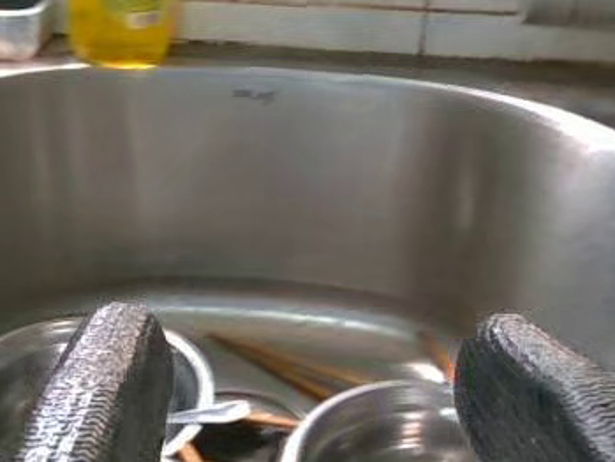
depth to the spot at (141, 173): 51 centimetres
deeper object, the spot at (265, 194) vs the spot at (88, 358): the spot at (265, 194)
lens-to-spot at (592, 94) distance: 48 centimetres
the spot at (73, 138) depth estimate: 48 centimetres
depth at the spot at (148, 170): 51 centimetres
the spot at (425, 119) distance from lens: 49 centimetres
